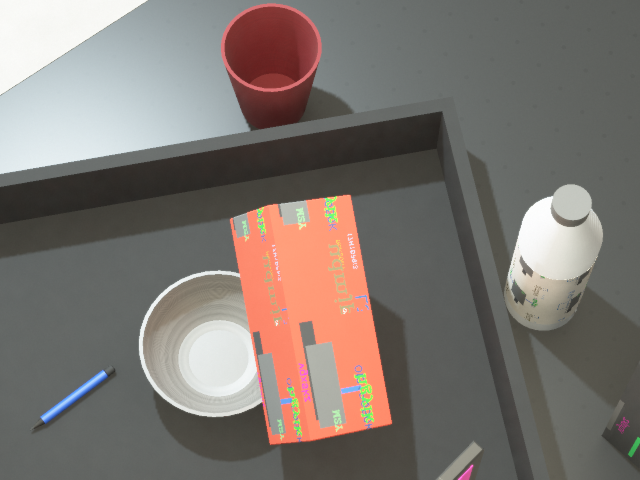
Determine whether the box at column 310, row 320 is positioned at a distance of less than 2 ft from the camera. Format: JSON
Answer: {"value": false}
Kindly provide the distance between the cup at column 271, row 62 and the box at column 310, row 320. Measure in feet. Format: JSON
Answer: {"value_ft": 1}
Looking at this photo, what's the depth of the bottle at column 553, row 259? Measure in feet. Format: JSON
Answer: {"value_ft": 5}
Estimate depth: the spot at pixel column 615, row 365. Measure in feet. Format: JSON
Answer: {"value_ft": 5}
